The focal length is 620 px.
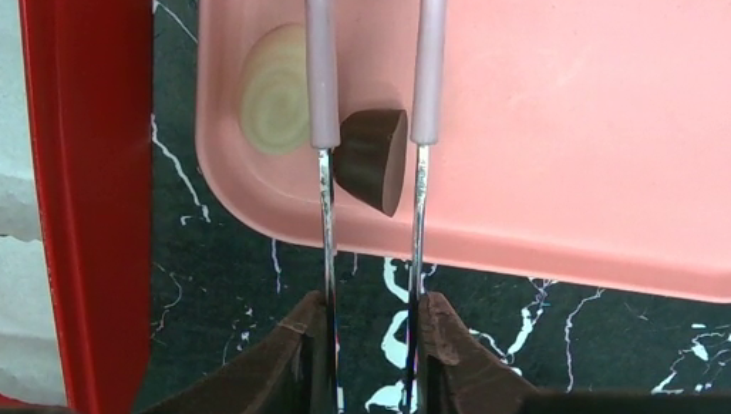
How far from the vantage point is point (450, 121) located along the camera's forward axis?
0.632 ft

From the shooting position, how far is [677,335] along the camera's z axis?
24.9cm

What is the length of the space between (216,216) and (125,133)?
0.163ft

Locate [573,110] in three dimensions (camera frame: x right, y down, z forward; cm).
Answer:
(6.5, -3.0, 19.0)

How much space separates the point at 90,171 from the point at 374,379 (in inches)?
6.07

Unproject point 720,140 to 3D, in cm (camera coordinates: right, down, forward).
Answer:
(11.6, -2.2, 19.5)

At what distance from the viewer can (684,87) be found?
185 mm

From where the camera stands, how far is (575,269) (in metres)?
0.217

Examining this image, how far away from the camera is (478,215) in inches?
8.34

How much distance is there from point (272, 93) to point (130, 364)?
116 millimetres

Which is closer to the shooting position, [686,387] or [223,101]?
[223,101]

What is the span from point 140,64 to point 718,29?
0.166 m

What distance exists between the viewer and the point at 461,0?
172mm

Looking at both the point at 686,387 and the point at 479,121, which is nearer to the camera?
the point at 479,121

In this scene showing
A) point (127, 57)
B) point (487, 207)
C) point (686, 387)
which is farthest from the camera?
point (686, 387)

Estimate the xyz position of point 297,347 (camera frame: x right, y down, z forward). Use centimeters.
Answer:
(-1.1, 2.4, 10.4)

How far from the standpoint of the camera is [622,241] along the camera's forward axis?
0.714 feet

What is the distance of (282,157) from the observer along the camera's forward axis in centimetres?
19.9

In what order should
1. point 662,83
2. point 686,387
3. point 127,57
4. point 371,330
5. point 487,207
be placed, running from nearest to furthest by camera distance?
point 127,57 → point 662,83 → point 487,207 → point 371,330 → point 686,387

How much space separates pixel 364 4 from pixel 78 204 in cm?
9.0

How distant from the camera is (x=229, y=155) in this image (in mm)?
196

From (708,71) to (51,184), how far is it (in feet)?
0.596

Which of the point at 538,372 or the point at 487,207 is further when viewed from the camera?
the point at 538,372
